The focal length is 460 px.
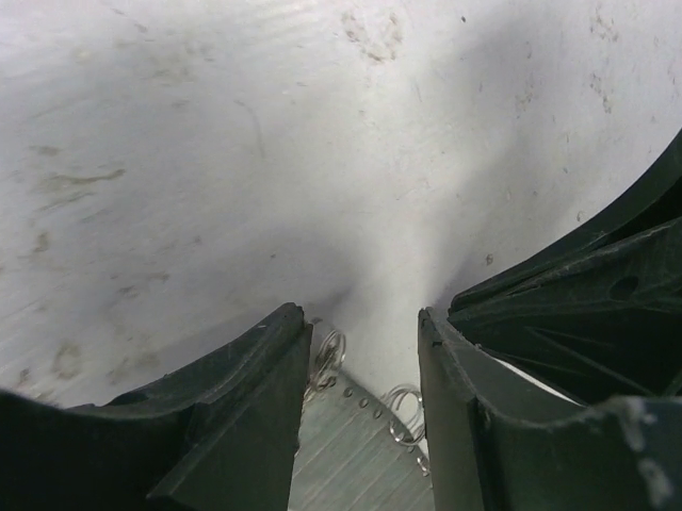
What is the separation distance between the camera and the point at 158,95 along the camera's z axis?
130mm

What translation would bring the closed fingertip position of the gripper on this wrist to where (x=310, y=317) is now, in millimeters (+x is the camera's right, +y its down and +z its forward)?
(-17, 4, 18)

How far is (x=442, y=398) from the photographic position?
0.088m

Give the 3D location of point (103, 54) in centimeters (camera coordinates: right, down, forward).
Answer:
(-6.0, -5.1, 12.2)

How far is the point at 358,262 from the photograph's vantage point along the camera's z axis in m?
0.175

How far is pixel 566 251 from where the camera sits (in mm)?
157

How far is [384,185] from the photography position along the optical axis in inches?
6.91

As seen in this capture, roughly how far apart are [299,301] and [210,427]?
0.320 ft

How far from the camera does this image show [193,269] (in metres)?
0.142

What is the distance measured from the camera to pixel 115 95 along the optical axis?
124 mm

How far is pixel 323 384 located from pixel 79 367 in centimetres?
8.1

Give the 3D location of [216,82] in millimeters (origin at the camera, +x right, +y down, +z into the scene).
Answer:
(-36, -50, 137)

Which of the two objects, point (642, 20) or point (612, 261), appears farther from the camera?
point (642, 20)

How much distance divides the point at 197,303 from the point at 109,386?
0.033 meters

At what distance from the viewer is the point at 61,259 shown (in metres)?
0.124

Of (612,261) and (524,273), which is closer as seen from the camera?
(612,261)

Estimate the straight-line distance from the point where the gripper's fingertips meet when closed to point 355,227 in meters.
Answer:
0.037

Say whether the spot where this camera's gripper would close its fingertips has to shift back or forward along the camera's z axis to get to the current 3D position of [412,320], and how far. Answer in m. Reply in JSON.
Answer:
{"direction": "forward", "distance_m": 0.046}

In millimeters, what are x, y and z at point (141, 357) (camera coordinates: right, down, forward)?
(-58, 30, 138)

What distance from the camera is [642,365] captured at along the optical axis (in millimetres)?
145

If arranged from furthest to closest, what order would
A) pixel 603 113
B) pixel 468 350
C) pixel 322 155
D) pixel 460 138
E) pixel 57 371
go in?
pixel 603 113, pixel 460 138, pixel 322 155, pixel 57 371, pixel 468 350

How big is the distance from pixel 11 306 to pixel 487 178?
0.178 meters

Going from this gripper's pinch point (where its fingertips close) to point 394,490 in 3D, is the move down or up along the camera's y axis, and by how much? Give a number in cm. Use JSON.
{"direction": "down", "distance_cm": 8.8}

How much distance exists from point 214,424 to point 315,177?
0.344ft

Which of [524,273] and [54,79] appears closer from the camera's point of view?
[54,79]

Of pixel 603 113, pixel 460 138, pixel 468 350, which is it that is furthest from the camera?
pixel 603 113
